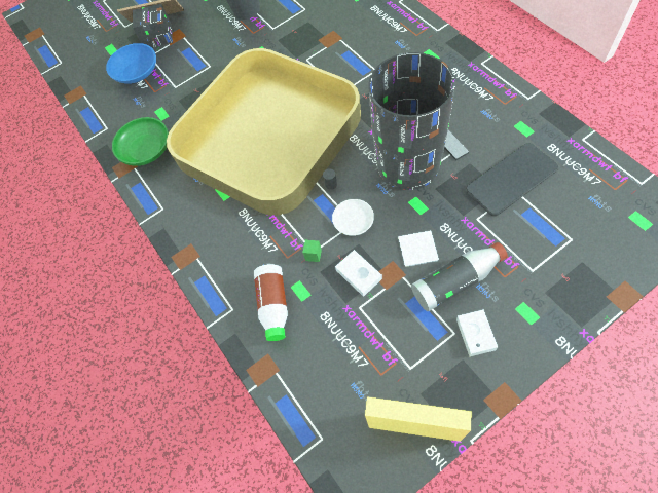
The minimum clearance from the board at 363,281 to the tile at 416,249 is 4 centimetres.
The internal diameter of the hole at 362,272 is 2 centimetres.
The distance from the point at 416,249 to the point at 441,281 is 10 centimetres.
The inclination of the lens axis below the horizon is 62 deg.
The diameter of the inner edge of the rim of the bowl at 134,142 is 11 centimetres.
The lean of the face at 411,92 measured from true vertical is 2 deg.
